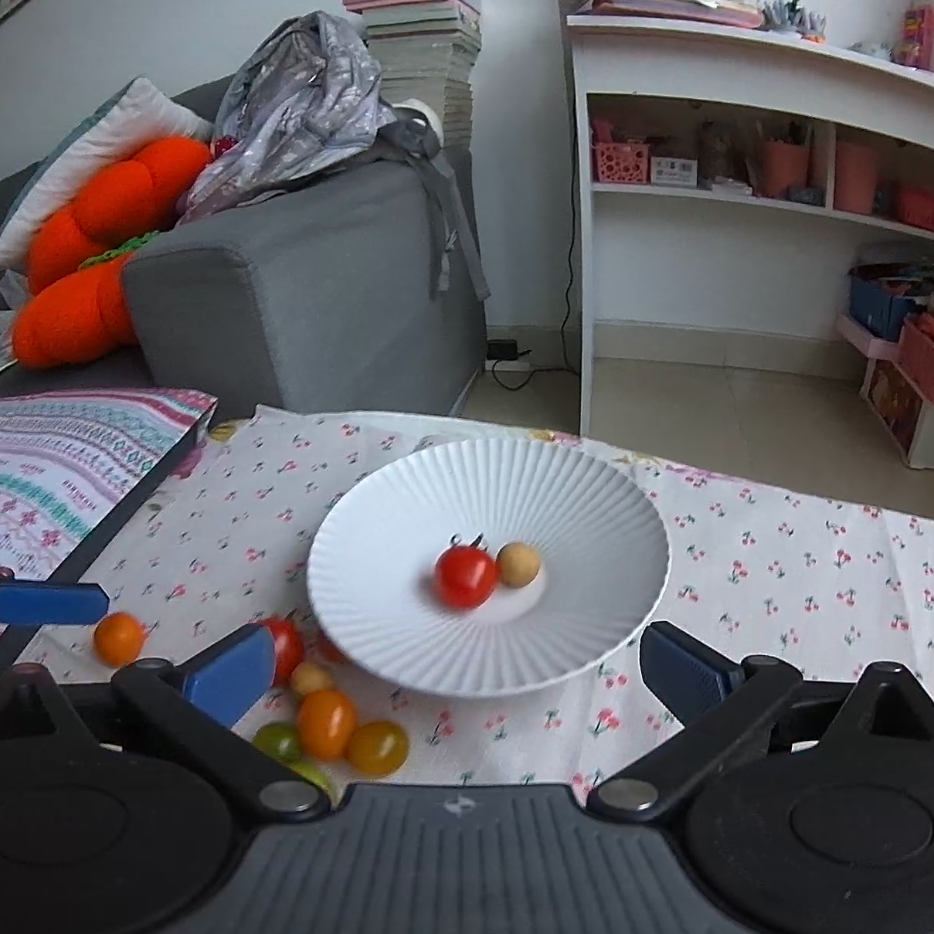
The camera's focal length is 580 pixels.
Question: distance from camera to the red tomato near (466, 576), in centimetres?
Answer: 33.1 cm

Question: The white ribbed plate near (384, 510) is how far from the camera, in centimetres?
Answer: 38.6 cm

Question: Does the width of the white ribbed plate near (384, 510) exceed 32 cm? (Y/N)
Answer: N

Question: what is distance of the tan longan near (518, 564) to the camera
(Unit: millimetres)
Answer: 343 mm

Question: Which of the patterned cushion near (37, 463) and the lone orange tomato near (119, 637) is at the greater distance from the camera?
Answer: the patterned cushion

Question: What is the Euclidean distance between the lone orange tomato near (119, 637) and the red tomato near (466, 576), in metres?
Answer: 0.231 m

